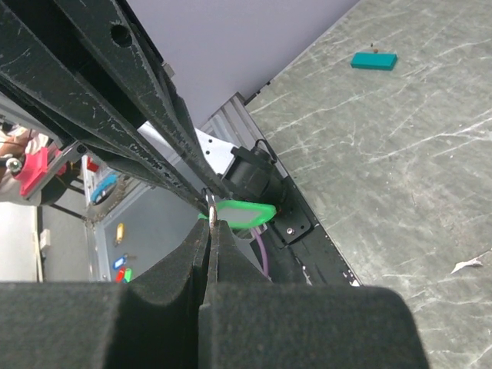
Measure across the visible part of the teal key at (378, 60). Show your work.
Physical size ≈ 7.6 cm
Edges: (352, 59), (396, 62)
Size in the image = √((396 − 352)² + (62 − 59)²) = 44 px
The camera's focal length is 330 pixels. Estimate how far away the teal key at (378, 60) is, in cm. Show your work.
Depth = focal length × physical size / size in the image = 330 × 7.6 / 44 = 57.0 cm
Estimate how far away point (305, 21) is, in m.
0.713
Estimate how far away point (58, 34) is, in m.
0.129
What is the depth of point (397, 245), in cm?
46.5
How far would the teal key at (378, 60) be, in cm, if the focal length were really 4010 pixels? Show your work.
Depth = focal length × physical size / size in the image = 4010 × 7.6 / 44 = 692.6 cm
